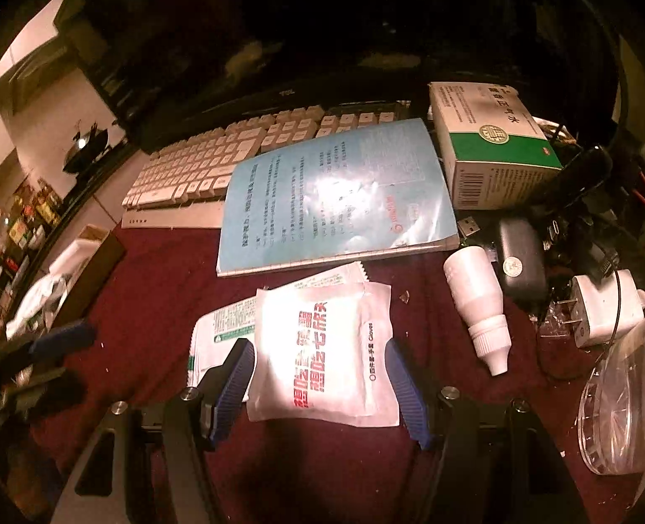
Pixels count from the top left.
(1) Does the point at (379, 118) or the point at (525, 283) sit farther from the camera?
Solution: The point at (379, 118)
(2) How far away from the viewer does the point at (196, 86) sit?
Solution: ~9.2 inches
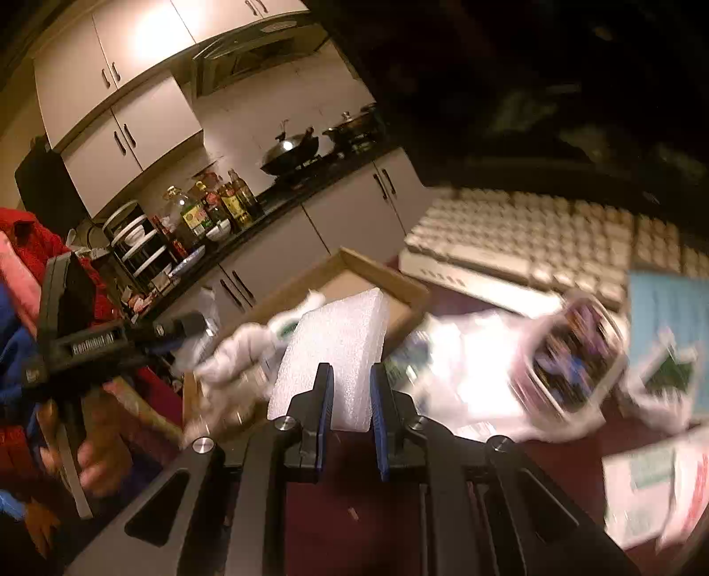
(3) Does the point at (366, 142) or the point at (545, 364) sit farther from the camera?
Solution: The point at (366, 142)
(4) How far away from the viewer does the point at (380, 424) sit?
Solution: ~3.1 inches
